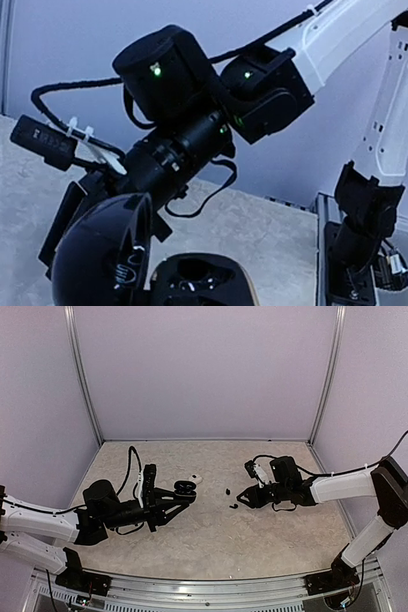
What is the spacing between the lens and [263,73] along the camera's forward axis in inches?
13.72

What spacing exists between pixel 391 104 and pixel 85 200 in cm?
36.2

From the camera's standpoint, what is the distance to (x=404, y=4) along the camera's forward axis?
14.61 inches

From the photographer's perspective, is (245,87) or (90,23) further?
(90,23)

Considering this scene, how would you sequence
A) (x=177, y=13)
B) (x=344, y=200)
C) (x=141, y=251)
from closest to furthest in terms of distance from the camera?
1. (x=141, y=251)
2. (x=344, y=200)
3. (x=177, y=13)

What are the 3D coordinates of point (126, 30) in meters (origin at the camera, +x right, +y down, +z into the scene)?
(-0.148, -0.235, 0.752)

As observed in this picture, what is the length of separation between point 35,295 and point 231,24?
1.777 feet

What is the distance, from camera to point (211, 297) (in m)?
0.08

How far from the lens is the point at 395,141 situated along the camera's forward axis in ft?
1.53

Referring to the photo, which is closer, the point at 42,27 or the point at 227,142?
the point at 227,142

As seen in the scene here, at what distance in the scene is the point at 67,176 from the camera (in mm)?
633

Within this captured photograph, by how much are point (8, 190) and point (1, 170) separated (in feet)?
0.21

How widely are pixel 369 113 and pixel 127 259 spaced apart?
0.69 m

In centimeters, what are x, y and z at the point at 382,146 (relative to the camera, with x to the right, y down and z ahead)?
(22.2, -0.8, 47.3)

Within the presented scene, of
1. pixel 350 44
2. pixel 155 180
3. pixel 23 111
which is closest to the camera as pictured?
pixel 155 180

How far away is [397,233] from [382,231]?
0.20 m

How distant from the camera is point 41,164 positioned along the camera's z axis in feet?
2.12

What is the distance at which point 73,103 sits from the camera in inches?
32.72

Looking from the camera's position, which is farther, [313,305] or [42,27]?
[42,27]

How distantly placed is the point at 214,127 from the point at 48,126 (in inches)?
5.62

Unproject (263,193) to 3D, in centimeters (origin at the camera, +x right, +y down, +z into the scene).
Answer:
(11.8, 7.9, 79.4)

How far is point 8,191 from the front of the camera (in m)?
0.55

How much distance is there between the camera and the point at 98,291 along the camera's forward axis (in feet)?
0.27
